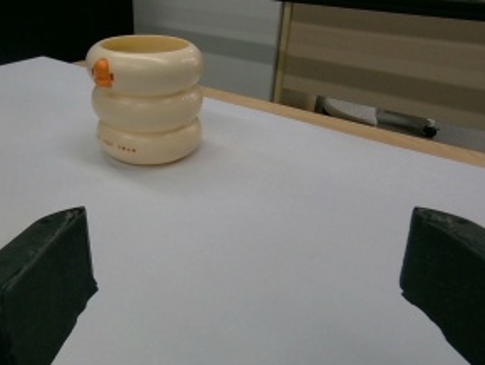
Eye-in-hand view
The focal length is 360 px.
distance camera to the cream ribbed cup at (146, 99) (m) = 0.30
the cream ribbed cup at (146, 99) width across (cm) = 10
